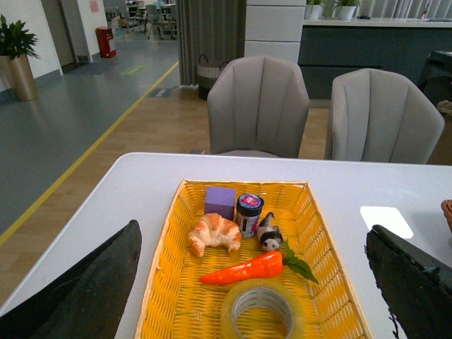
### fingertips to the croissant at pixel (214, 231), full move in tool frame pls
left 2.9 centimetres / down 27.4 centimetres / forward 30.9 centimetres

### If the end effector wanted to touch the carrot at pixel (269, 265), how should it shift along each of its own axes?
right 6.2 centimetres / down 28.6 centimetres / forward 24.1 centimetres

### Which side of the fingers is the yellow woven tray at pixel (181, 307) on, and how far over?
left 7.5 centimetres

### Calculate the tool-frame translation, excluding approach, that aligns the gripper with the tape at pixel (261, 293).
right 4.3 centimetres / down 28.2 centimetres

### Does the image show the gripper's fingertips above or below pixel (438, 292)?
above

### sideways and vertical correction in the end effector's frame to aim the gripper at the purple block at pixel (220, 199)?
left 1.8 centimetres / down 24.8 centimetres

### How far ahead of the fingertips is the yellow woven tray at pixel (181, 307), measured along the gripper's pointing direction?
18.6 centimetres

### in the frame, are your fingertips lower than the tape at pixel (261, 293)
no

